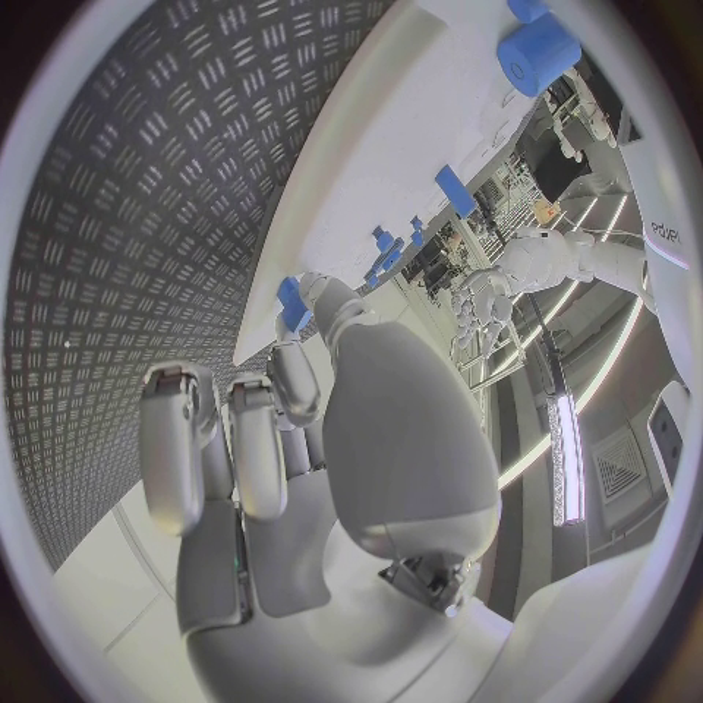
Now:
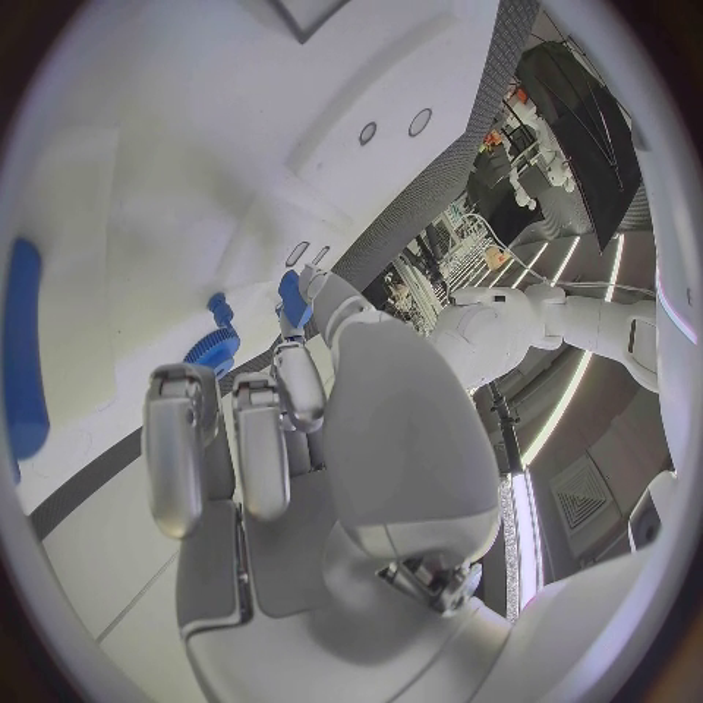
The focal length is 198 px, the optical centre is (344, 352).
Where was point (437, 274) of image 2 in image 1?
[492, 223]
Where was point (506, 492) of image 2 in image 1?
[553, 411]
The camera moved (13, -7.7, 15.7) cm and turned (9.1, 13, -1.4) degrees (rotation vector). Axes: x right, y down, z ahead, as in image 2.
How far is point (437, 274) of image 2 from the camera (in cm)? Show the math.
Same point in image 1: (492, 223)
Lens distortion: too large to triangulate
Depth by eye ~ 68.0 cm
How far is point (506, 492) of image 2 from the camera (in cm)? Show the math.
Same point in image 1: (553, 411)
Lens distortion: too large to triangulate
Depth by eye ~ 44.2 cm
